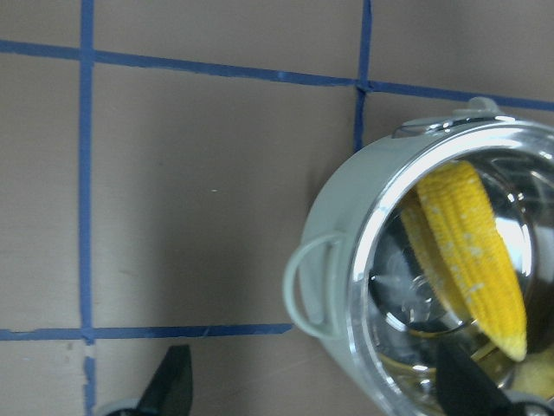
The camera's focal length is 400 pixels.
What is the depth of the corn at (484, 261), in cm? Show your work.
Real size ≈ 5.3 cm
Edge pixels: (445, 275), (507, 253)
Size in pixels = √((507 − 445)² + (275 − 253)²) = 66 px
Depth = focal length × real size ÷ size in pixels = 400 × 5.3 ÷ 66 = 32.1 cm
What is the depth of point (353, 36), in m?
0.390
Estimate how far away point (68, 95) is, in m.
0.354
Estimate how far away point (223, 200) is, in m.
0.382
